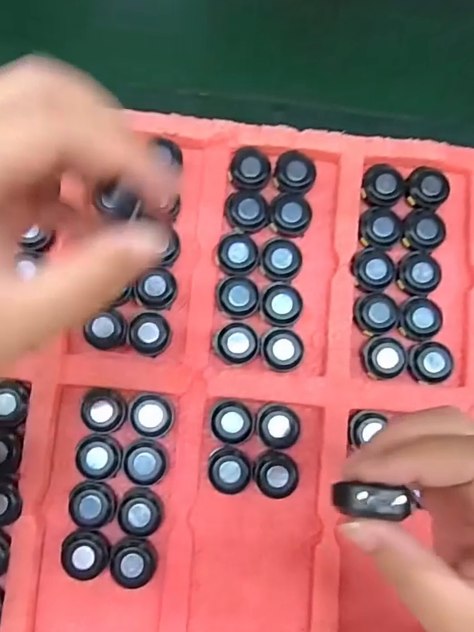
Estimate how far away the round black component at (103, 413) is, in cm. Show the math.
Edge pixels: (80, 410), (125, 410)
Physical size ≈ 3.0 cm
Size in pixels = 125 − 80 = 45 px
Focal length ≈ 480 px
Depth = focal length × physical size / size in pixels = 480 × 3.0 / 45 = 32.0 cm
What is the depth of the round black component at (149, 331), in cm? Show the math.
Edge pixels: (150, 312), (150, 356)
Physical size ≈ 3.0 cm
Size in pixels = 356 − 312 = 44 px
Depth = focal length × physical size / size in pixels = 480 × 3.0 / 44 = 32.7 cm
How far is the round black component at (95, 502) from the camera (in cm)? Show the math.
Edge pixels: (91, 482), (91, 529)
Physical size ≈ 3.1 cm
Size in pixels = 529 − 482 = 47 px
Depth = focal length × physical size / size in pixels = 480 × 3.1 / 47 = 31.7 cm
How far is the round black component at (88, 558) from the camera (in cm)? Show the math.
Edge pixels: (85, 530), (85, 580)
Physical size ≈ 3.2 cm
Size in pixels = 580 − 530 = 50 px
Depth = focal length × physical size / size in pixels = 480 × 3.2 / 50 = 30.7 cm
